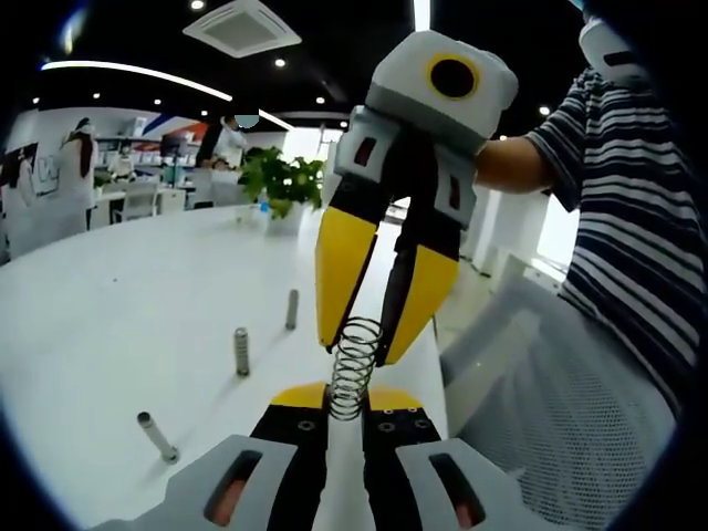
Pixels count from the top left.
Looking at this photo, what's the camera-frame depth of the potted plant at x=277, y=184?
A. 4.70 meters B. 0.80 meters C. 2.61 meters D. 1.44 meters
B
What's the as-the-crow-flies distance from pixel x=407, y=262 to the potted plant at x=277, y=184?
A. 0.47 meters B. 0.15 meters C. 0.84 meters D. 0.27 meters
C
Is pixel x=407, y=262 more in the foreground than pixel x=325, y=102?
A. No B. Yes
B
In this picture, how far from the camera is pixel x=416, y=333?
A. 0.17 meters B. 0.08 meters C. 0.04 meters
B
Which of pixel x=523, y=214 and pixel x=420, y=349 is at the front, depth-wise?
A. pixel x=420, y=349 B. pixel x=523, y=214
A
